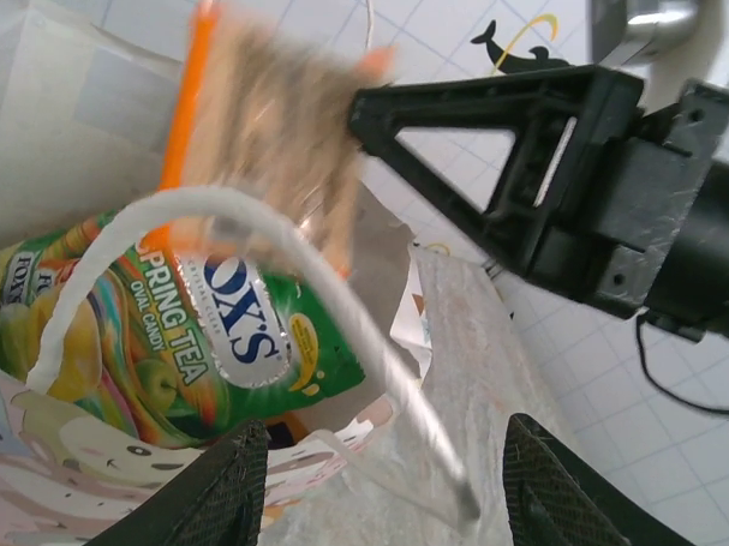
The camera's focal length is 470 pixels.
end effector lateral offset to the green packet at [225, 336]	left 2.9 inches
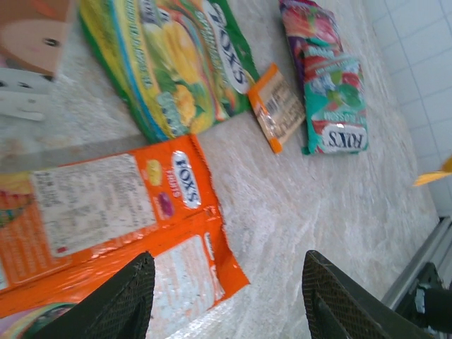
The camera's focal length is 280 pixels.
end effector lateral offset to the orange packet at [106, 212]	left 2.8 inches
